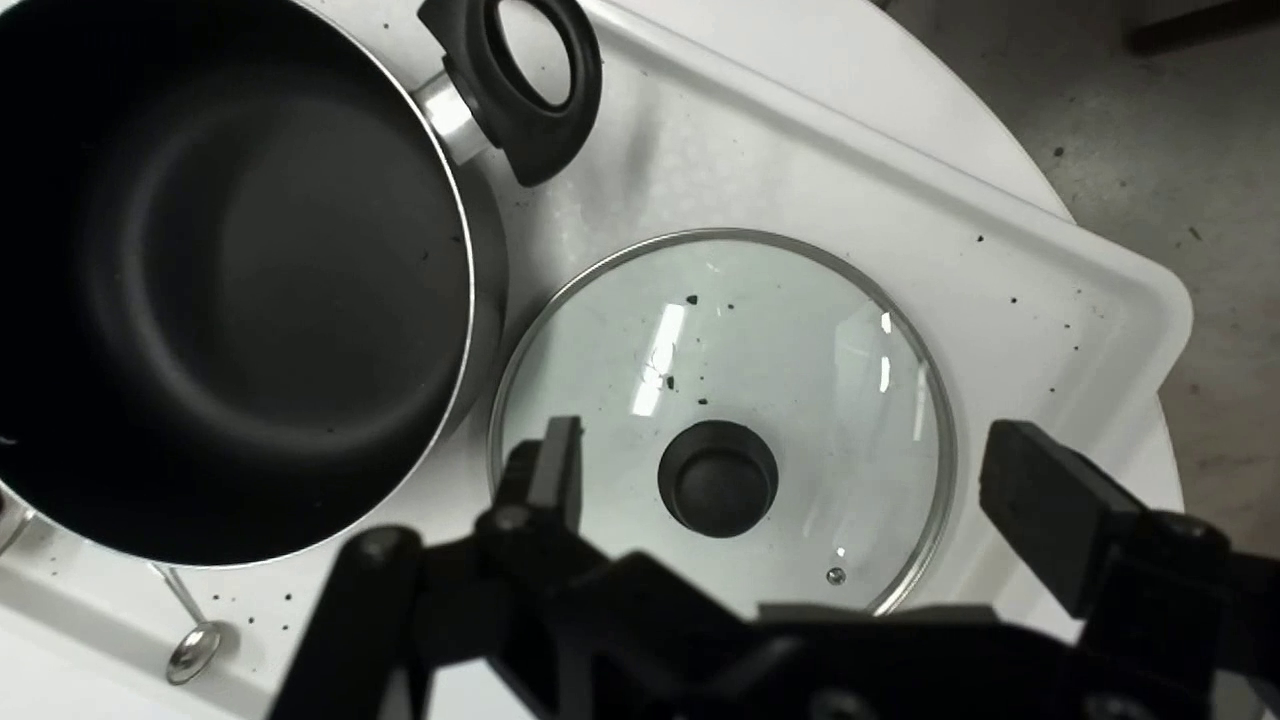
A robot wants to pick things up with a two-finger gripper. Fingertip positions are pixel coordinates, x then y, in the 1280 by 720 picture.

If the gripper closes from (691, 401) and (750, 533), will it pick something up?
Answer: Yes

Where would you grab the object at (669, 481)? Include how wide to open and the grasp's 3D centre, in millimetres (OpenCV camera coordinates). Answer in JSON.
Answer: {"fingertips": [[641, 472], [793, 468]], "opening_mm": 82, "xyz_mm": [41, 59, 397]}

